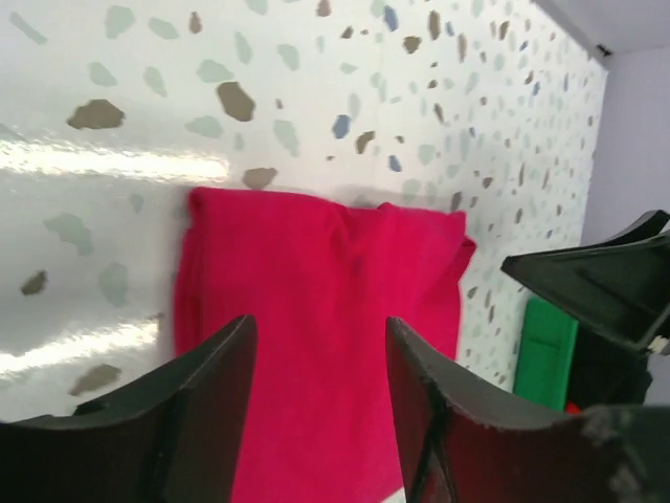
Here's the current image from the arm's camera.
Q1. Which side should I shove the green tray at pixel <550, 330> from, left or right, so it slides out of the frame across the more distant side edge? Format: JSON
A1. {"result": "right"}

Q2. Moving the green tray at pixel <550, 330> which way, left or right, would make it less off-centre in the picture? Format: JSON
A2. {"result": "left"}

